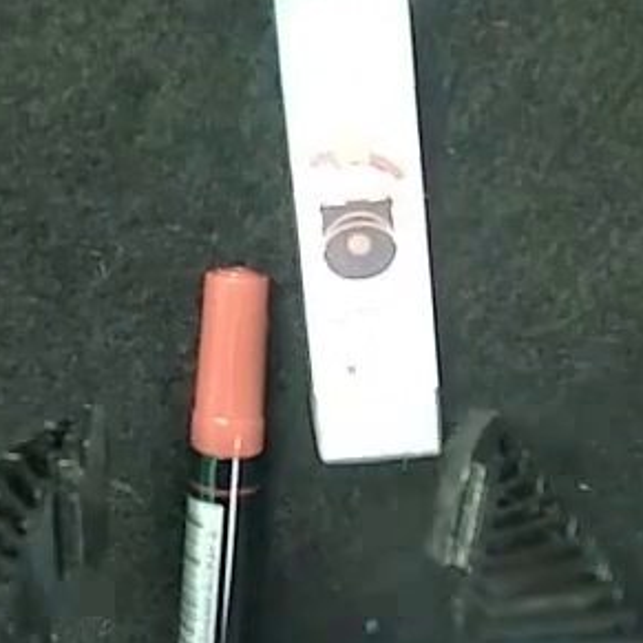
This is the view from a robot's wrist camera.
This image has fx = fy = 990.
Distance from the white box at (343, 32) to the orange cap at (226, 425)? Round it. approx. 0.06m
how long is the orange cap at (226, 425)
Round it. approx. 0.03m
